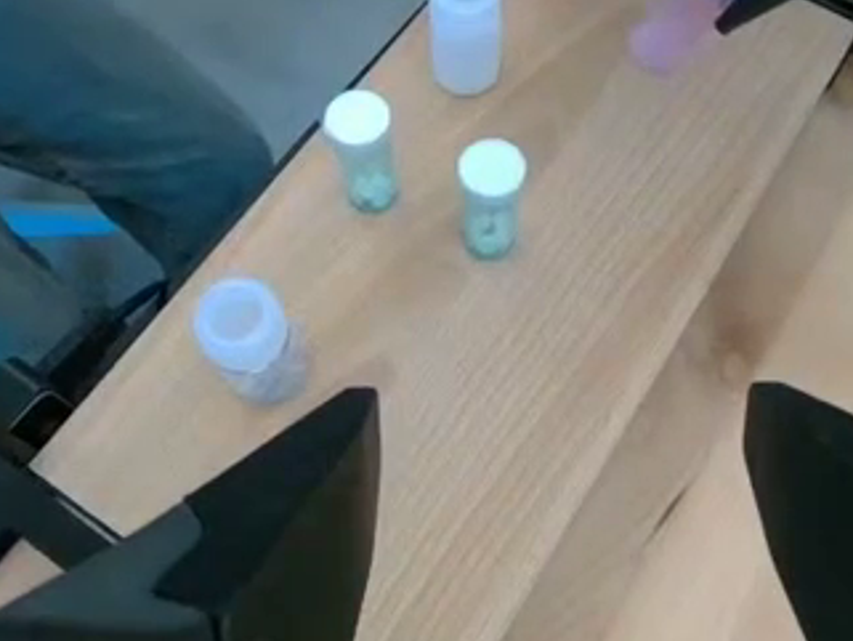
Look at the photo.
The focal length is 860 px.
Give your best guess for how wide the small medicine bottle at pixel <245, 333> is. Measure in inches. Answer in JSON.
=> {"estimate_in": 1.2}
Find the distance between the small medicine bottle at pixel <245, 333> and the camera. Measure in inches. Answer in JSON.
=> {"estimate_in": 12.1}
